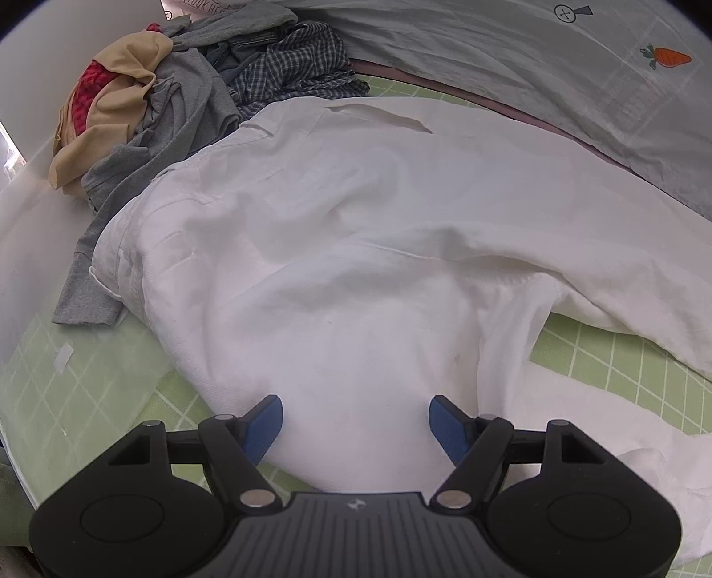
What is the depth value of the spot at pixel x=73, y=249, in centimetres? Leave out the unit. 28.5
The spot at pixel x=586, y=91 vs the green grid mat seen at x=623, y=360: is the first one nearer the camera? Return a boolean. False
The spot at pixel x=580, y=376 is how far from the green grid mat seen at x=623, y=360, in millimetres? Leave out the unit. 56
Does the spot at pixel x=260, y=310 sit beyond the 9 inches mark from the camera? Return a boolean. False
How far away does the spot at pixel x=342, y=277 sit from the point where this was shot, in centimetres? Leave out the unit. 19.1
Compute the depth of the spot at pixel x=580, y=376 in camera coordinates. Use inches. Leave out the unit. 8.3
